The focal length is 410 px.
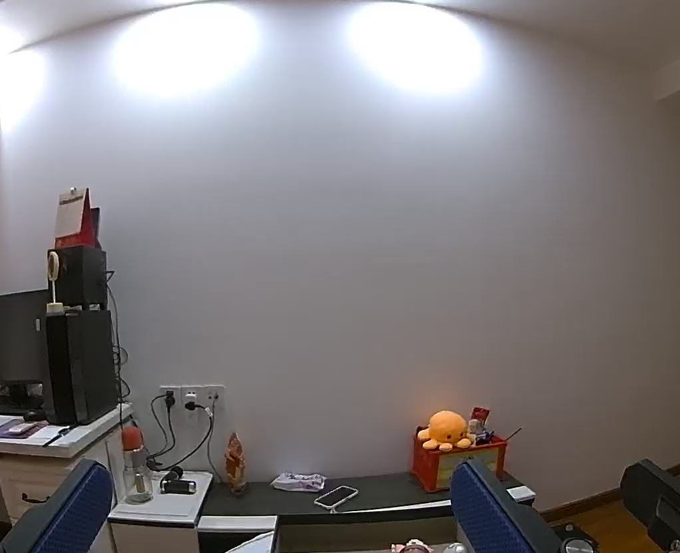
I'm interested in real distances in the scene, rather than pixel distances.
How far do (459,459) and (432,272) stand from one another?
707mm

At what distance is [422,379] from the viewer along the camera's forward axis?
1541mm

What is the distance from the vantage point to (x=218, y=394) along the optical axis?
141.5 centimetres

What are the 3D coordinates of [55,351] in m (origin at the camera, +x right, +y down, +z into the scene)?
(-0.870, 0.204, 1.025)

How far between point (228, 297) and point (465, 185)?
41.65 inches

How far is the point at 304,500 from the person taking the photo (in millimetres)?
1239

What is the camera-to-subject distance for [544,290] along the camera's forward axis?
1.664m

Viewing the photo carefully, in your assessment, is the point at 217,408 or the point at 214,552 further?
the point at 217,408

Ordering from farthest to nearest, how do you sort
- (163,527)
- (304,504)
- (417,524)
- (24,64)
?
(24,64)
(304,504)
(163,527)
(417,524)

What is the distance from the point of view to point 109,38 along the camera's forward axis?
1.474 meters

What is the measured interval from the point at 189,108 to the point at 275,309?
895 mm

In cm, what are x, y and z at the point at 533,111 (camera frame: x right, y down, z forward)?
(96.9, -83.4, 175.1)

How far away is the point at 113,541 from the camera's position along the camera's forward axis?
0.949m

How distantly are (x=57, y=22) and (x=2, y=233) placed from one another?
3.591ft

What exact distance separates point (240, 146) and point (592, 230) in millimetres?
1656

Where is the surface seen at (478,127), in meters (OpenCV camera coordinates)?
(0.629, -0.674, 1.681)

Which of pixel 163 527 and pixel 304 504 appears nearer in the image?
pixel 163 527

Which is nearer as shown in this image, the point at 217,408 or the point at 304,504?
the point at 304,504

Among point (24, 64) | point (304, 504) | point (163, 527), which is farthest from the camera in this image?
point (24, 64)

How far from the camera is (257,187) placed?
1.503 metres

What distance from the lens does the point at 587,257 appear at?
1723mm

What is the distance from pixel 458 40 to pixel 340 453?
1.962m

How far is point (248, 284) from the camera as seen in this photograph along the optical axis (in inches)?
57.70
